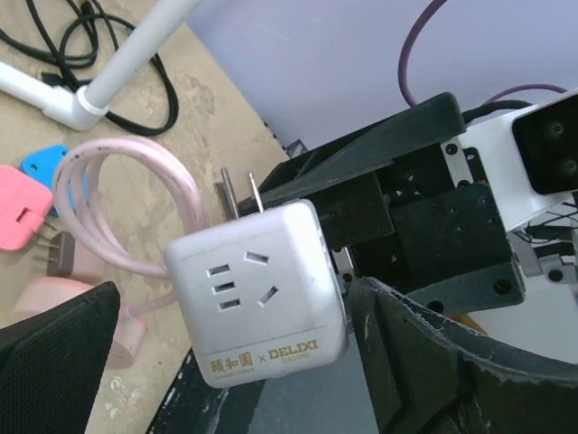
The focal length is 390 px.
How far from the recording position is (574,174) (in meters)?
0.186

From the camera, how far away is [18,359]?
7.4cm

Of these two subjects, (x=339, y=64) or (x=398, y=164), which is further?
(x=339, y=64)

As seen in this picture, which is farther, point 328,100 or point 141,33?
point 328,100

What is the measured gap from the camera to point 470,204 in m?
0.203

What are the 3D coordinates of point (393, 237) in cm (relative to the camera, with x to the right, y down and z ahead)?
(6.1, 1.2, 23.3)

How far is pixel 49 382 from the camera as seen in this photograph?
0.276 ft

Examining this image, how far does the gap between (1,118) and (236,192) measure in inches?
12.44

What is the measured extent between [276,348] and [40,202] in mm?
297

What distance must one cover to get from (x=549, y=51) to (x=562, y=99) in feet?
1.726

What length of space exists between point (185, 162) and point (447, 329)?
48.3cm

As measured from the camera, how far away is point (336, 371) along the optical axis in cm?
61.8

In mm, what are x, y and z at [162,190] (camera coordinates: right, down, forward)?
(-160, -34, 479)

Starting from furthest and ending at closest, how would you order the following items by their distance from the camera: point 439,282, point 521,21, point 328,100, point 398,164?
point 328,100 > point 521,21 > point 398,164 > point 439,282

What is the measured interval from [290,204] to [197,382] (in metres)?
0.352

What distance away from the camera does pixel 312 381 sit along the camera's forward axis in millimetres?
562

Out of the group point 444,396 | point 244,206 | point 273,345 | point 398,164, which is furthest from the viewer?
point 398,164

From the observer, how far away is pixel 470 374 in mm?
72

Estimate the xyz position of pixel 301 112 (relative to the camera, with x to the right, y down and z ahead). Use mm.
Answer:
(22, -202, 758)

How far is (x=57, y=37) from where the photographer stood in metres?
0.434

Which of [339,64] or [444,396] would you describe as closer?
[444,396]

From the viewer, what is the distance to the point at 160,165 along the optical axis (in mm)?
174

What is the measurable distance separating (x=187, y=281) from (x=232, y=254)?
1.9cm
